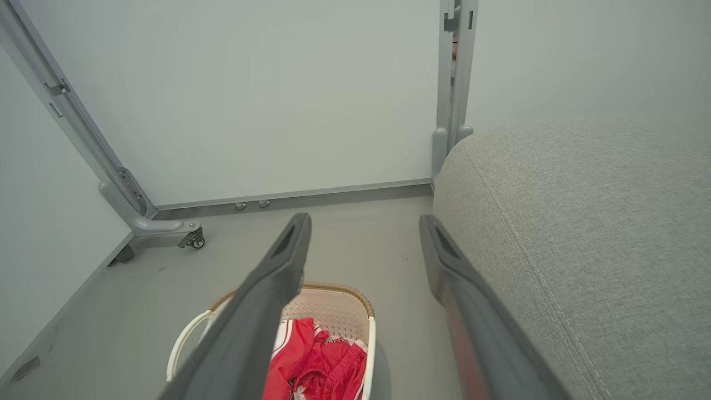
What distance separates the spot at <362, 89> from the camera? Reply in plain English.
Close to 660 mm.

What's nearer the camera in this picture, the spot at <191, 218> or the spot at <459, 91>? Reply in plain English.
The spot at <459, 91> is closest.

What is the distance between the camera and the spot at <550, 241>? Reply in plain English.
Approximately 246 mm.

